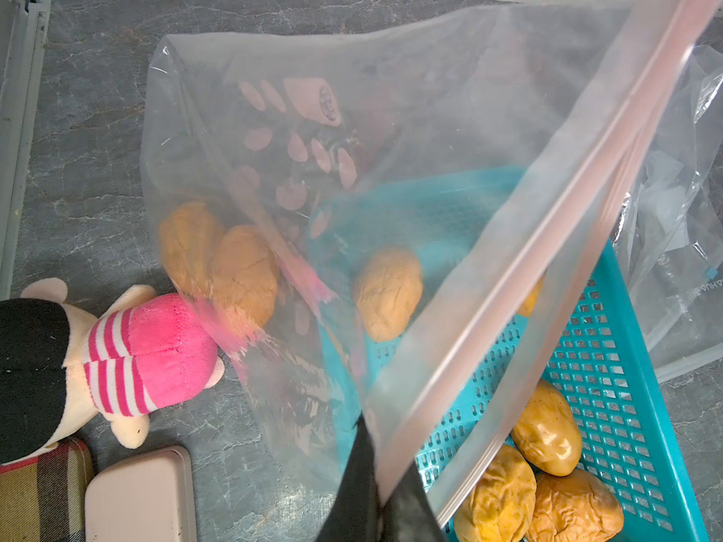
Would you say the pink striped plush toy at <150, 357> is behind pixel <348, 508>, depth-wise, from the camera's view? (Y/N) Y
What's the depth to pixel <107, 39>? 36.9 centimeters
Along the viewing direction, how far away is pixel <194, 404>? 31.2 centimeters
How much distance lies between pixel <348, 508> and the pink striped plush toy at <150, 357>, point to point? 25.4 centimeters
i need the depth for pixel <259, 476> 30.5 centimeters
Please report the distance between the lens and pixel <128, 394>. 25.9 centimeters
